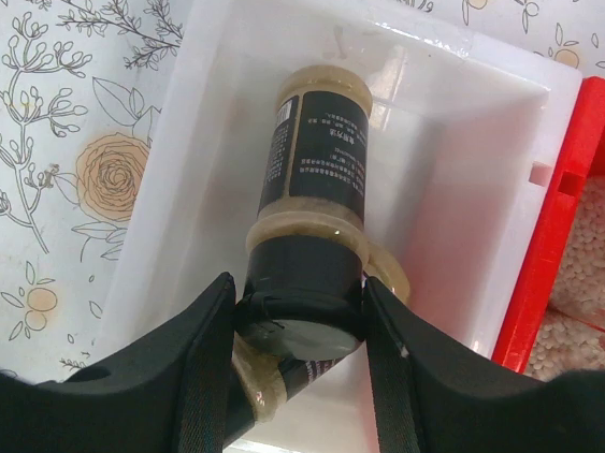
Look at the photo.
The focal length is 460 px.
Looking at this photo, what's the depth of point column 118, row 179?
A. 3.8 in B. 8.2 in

B

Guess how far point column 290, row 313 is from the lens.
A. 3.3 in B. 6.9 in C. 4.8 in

C

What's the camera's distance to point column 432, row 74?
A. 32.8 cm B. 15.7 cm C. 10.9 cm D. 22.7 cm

B

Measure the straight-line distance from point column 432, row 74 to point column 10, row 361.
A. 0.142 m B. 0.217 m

B

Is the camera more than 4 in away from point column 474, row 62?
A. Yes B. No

A

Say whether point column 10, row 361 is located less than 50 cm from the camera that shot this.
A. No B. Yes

B

